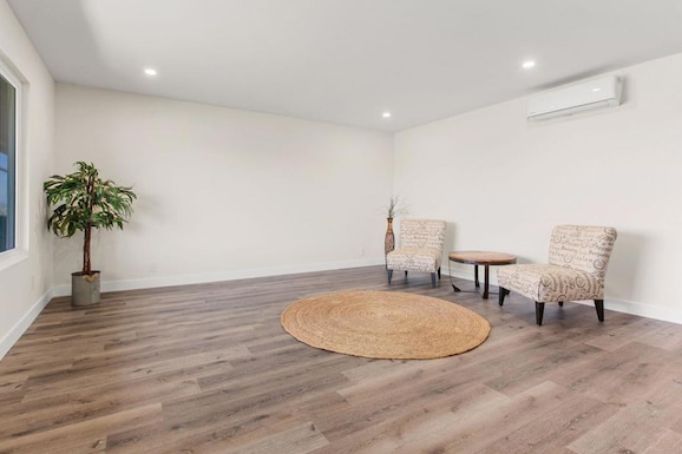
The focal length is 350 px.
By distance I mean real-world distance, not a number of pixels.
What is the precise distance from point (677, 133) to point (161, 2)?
15.1 feet

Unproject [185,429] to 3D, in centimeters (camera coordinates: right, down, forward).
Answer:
(-75, 98, 173)

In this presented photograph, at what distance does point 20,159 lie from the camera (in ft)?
10.1

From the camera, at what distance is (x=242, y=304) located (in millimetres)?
3899

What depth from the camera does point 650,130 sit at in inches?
137

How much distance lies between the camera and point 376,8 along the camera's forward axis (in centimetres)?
257

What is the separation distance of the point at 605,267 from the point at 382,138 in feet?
13.9

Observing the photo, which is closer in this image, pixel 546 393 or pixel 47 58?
pixel 546 393

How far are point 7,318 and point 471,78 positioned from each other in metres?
4.77

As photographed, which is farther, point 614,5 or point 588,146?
point 588,146

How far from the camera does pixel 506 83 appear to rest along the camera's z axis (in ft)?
13.3

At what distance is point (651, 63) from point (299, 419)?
449cm

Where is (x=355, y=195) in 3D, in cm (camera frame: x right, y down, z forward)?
(27, -59, 640)

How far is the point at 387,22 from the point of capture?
9.08ft

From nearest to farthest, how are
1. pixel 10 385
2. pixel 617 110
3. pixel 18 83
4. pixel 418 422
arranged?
pixel 418 422
pixel 10 385
pixel 18 83
pixel 617 110

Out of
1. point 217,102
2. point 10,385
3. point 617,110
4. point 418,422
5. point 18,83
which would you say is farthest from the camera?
point 217,102

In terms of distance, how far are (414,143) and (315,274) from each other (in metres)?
2.92

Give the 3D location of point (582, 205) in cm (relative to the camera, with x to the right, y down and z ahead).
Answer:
(275, -25, 400)

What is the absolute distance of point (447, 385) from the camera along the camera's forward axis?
7.12ft

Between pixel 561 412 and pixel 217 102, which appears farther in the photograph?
pixel 217 102

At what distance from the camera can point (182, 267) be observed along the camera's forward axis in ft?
16.1

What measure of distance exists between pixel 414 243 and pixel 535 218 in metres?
1.76

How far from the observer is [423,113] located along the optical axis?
17.8ft
